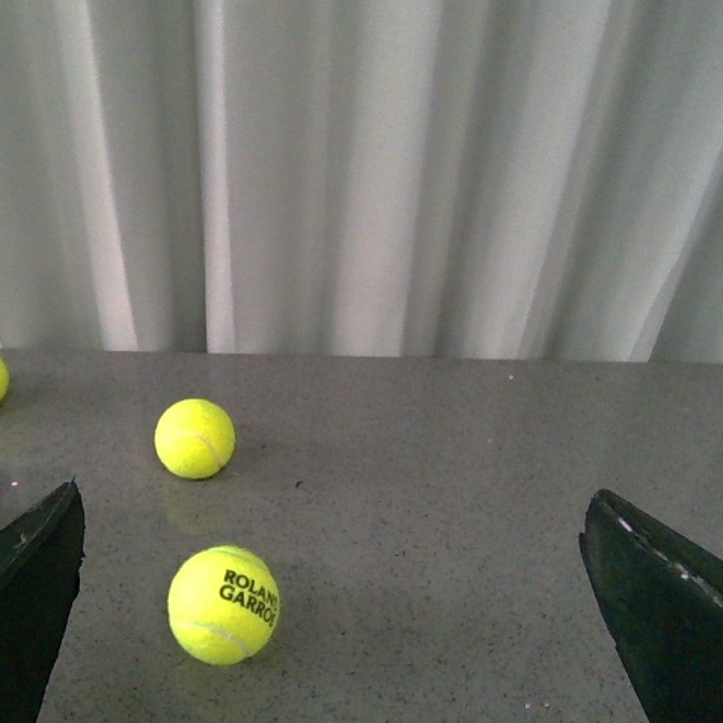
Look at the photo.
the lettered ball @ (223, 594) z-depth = 0.345 m
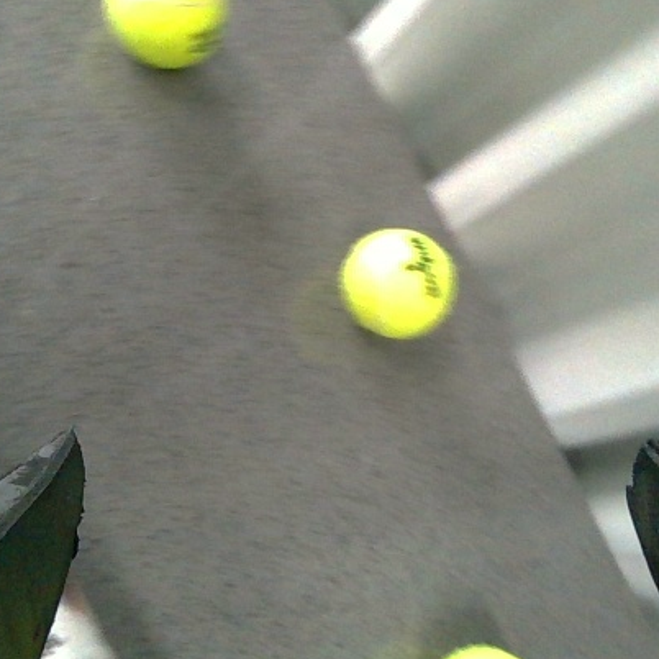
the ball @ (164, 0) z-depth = 0.354 m
